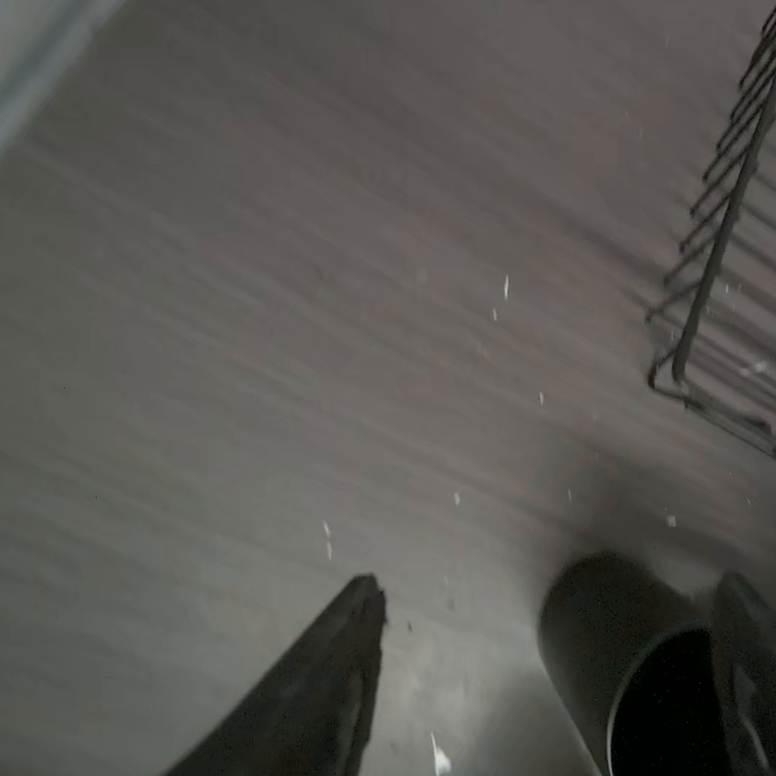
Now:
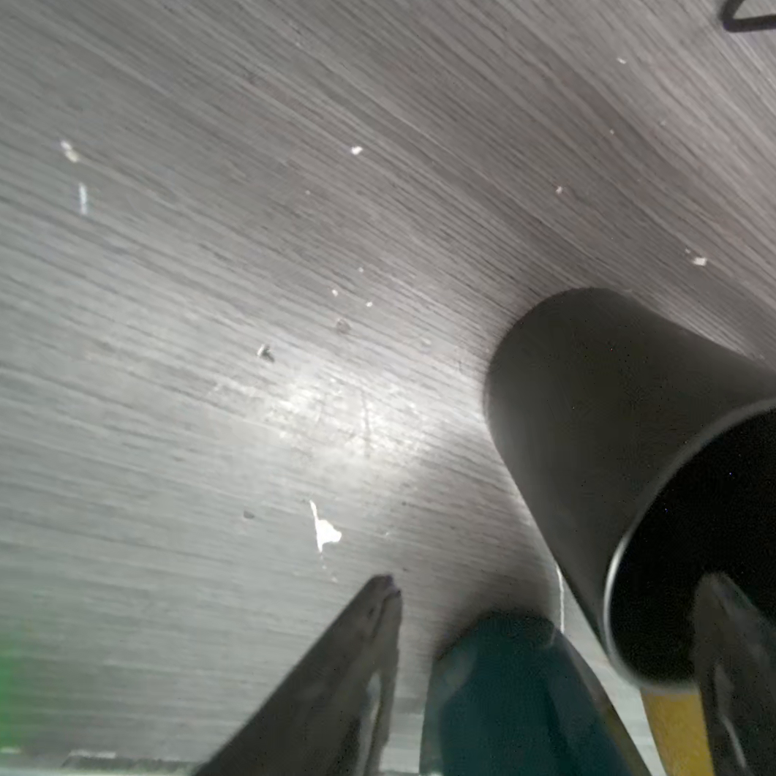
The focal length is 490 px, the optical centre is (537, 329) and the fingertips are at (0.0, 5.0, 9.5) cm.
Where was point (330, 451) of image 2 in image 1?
[444, 694]
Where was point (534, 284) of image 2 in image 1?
[561, 557]
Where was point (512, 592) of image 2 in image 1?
out of view
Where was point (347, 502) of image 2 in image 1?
[454, 734]
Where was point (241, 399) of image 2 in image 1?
[395, 660]
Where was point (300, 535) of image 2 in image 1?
[425, 763]
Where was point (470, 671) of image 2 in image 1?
out of view
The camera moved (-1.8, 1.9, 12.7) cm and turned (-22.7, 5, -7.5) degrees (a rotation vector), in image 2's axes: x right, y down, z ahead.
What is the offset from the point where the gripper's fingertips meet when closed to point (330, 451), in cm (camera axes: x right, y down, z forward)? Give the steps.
In image 1: (444, 694)
Lens distortion: small
Without the rotation = (444, 694) rotated by (22.7, -5, 7.5) degrees = (390, 441)
Disparity in x = 390 - 330 = 60 px
Pixels from centre = 390 - 537 = -147 px
Depth = (focal length * move right - pixels from centre * move ahead) / disparity = (490 * (-1.8) - (-147) * 12.7) / 60 = (-882 - (-1866.9)) / 60 = 984.9 / 60 = 16.4 cm
Right of the camera: about -7.0 cm
Down from the camera: about 3.9 cm
Offset = (right, down, depth) - fingertips = (-7.0, 3.9, 16.4) - (0.0, 5.0, 9.5) = (-7.0, -1.1, 6.9) cm
Between the fingers? no
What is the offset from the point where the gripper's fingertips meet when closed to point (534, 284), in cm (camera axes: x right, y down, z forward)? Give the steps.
In image 1: (561, 557)
Lens distortion: small, but non-square pixels can throw off triangulation
Depth by eye: about 17.3 cm
Right of the camera = (x - centre x) * depth / focal length = (534 - 537) * 17.3 / 490 = -0.1 cm
Down from the camera = (y - centre y) * depth / focal length = (284 - 329) * 17.3 / 490 = -1.6 cm
Offset = (right, down, depth) - fingertips = (-0.1, -1.6, 17.3) - (0.0, 5.0, 9.5) = (-0.1, -6.6, 7.8) cm
Between the fingers? no
